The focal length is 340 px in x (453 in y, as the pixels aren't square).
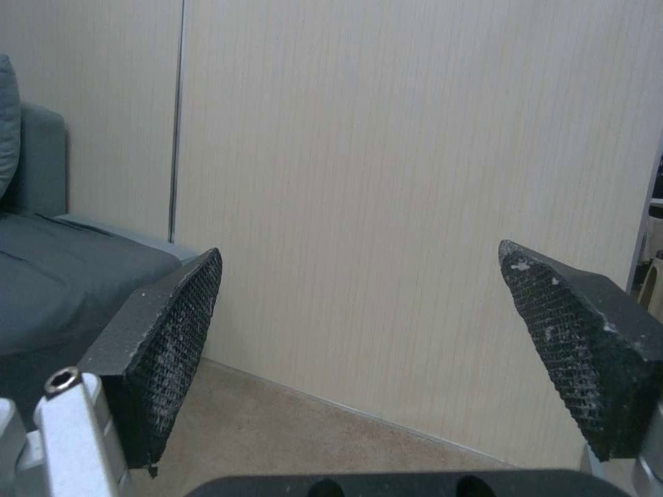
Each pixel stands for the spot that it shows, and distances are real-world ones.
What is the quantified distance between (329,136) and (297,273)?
0.308 meters

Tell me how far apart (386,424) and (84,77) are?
4.075 ft

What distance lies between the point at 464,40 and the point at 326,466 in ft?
2.759

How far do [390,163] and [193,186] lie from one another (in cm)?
59.7

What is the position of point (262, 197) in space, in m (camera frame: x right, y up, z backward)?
(-0.204, 0.115, -0.986)

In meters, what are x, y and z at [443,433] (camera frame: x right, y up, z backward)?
(0.313, -0.391, -0.955)

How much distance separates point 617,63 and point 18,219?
156.0 centimetres

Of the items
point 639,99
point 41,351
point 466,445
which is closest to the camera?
point 41,351

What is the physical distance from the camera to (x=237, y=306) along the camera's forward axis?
1.052 m

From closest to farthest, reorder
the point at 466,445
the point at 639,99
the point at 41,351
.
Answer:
the point at 41,351, the point at 639,99, the point at 466,445

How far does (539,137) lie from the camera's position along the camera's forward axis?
2.612 feet

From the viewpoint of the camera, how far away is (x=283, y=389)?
1.037 meters

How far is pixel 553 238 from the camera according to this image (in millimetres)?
816

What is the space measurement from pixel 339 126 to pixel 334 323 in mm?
417

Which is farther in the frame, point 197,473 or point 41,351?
point 197,473

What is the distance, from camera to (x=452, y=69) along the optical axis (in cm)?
82.2

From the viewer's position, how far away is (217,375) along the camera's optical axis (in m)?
1.037

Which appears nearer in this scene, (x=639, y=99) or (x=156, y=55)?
(x=639, y=99)

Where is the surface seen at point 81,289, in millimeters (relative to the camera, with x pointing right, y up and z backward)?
(-513, -61, -686)

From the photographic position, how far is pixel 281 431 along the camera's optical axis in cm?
88.2

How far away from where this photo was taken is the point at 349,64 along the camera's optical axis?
34.63 inches

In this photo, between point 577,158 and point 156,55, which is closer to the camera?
point 577,158

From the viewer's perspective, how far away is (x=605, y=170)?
0.765 m
